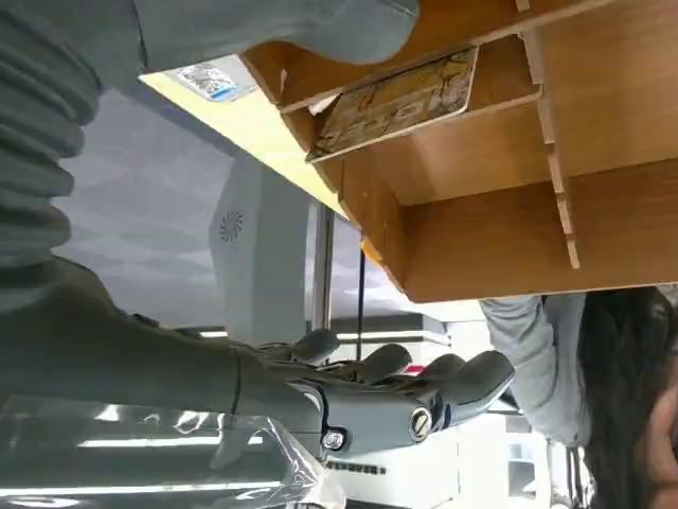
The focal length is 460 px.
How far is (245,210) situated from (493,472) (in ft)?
13.873

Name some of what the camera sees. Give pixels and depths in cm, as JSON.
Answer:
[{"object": "yellow printed card", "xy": [396, 98], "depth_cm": 14.7}, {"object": "box", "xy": [666, 212], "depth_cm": 20.5}]

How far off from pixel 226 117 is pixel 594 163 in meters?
0.246

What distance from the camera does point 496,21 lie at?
142 millimetres

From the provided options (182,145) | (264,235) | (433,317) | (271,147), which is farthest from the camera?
(433,317)

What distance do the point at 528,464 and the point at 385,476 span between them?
1.378 metres

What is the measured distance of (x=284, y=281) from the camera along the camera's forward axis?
1213 mm

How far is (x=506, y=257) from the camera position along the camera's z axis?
0.784 ft

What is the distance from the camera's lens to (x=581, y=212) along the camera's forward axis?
225mm

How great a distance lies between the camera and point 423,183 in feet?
0.860

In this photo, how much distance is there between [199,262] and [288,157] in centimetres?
322.5

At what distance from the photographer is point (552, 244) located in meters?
0.228

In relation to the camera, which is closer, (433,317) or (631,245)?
(631,245)

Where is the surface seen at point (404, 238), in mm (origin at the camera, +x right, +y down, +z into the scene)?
(40, -10, 275)

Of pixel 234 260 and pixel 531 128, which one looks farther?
pixel 234 260

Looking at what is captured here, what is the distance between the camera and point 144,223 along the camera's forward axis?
2.737m

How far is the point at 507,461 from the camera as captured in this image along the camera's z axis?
14.085 ft

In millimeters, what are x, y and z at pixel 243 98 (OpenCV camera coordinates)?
(-64, -106, 317)
